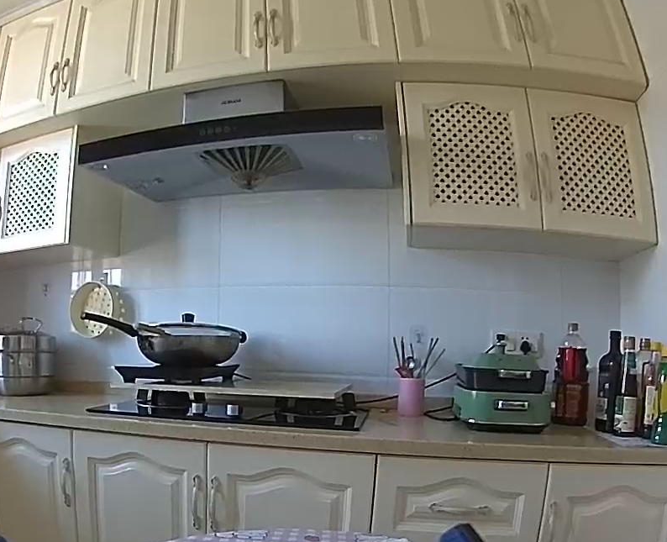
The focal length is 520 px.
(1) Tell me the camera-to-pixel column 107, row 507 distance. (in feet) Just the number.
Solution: 3.9
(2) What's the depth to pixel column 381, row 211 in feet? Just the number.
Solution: 5.9
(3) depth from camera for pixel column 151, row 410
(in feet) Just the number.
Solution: 4.5
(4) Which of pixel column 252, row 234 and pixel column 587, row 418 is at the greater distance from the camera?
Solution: pixel column 252, row 234
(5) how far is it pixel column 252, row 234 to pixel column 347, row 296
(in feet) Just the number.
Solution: 1.3
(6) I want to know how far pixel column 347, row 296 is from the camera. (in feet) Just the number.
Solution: 5.8
